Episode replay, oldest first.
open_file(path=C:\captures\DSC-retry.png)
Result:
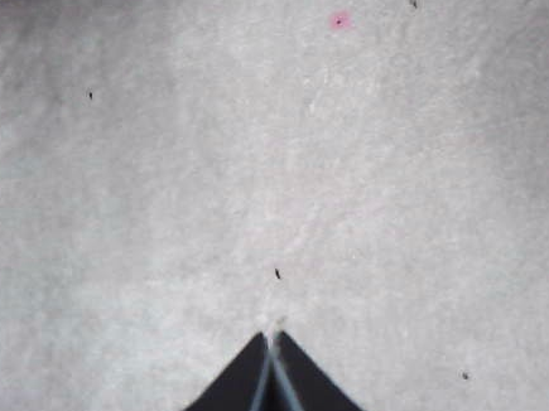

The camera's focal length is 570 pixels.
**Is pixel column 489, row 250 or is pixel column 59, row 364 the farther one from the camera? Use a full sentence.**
Out of pixel column 489, row 250 and pixel column 59, row 364, the one further from the camera is pixel column 59, row 364.

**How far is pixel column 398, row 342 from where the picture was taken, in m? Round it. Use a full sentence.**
Pixel column 398, row 342 has a depth from the camera of 0.27 m.

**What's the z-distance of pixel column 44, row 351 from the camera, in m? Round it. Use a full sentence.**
The picture puts pixel column 44, row 351 at a depth of 0.35 m.

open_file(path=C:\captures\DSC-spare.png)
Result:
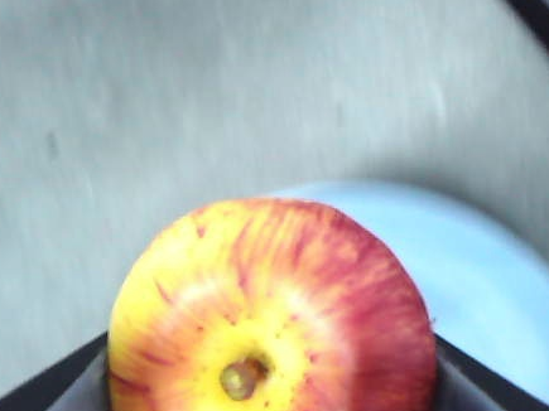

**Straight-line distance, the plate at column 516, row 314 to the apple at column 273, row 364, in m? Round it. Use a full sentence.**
The straight-line distance between the plate at column 516, row 314 and the apple at column 273, row 364 is 0.17 m.

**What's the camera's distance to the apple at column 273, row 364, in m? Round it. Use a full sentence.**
From where the picture was taken, the apple at column 273, row 364 is about 0.10 m away.

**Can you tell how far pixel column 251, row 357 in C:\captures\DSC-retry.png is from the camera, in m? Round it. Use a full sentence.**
Pixel column 251, row 357 in C:\captures\DSC-retry.png is at a depth of 0.11 m.

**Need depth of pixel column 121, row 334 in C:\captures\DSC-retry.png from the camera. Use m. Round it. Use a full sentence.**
Pixel column 121, row 334 in C:\captures\DSC-retry.png appears at a camera distance of 0.33 m.

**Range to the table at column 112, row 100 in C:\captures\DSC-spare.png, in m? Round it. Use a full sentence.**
Relative to the camera, the table at column 112, row 100 in C:\captures\DSC-spare.png sits at a depth of 0.24 m.

